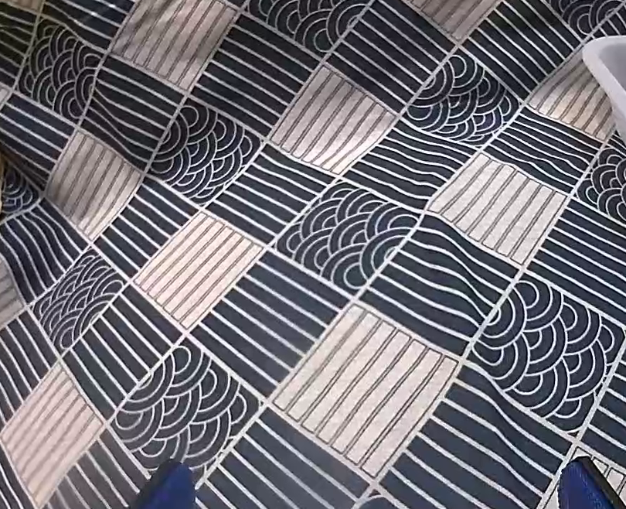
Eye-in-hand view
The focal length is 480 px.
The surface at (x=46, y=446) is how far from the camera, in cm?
25.2
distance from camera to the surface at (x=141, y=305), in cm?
30.9
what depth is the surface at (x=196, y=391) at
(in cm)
25.6
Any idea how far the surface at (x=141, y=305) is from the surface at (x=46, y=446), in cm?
11.5
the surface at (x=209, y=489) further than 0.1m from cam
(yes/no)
yes
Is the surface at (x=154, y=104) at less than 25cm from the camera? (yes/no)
no
